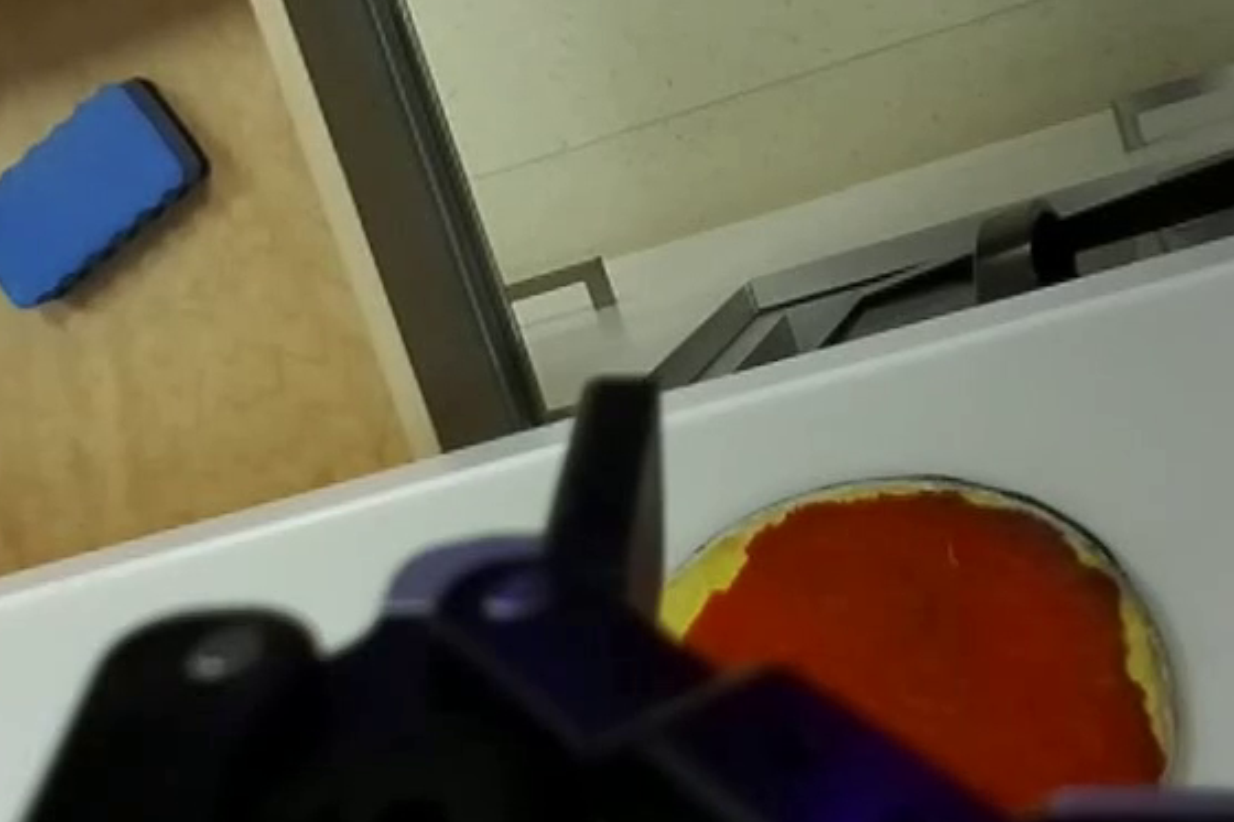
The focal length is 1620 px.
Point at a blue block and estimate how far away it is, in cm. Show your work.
Location: (117, 164)
Opposite edges: (39, 141), (122, 241)
Span in pixels = √((122 − 39)² + (241 − 141)²) = 130 px
Real span ≈ 5.6 cm
Depth = focal length × real span ÷ span in pixels = 1620 × 5.6 ÷ 130 = 69.8 cm
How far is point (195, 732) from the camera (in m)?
0.10
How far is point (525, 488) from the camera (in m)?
0.53
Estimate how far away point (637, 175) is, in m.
1.53
